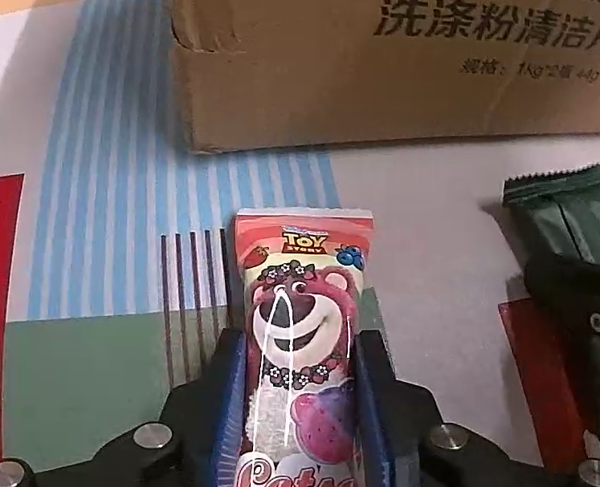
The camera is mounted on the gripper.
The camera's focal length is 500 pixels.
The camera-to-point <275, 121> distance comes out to 14.5 cm.
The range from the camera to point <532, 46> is 13.1 cm.
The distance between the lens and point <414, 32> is 12.2 cm.
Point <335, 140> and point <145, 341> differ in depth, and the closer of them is point <145, 341>.
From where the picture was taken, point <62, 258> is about 13.8 cm away.
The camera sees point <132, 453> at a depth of 7.2 cm.
